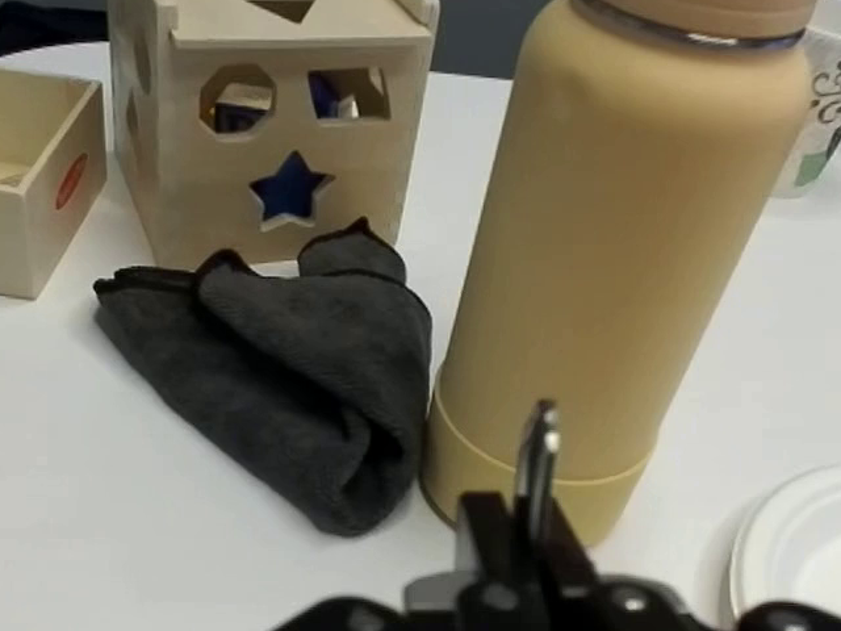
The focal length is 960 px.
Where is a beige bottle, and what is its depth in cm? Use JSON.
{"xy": [662, 80], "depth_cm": 27.3}
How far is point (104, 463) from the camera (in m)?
0.41
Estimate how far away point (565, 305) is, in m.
0.32
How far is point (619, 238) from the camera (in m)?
0.30
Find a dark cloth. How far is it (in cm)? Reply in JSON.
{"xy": [283, 356], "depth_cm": 42.4}
